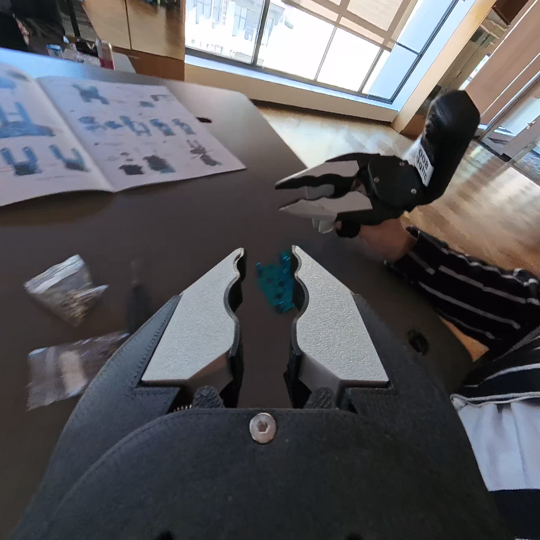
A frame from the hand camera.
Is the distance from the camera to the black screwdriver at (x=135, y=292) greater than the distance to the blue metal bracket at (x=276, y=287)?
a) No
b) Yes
a
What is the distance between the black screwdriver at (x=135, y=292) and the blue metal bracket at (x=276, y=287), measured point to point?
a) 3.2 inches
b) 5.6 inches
b
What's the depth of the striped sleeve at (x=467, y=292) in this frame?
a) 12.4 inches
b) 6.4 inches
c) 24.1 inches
a
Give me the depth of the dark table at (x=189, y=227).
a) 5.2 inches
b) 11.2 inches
b
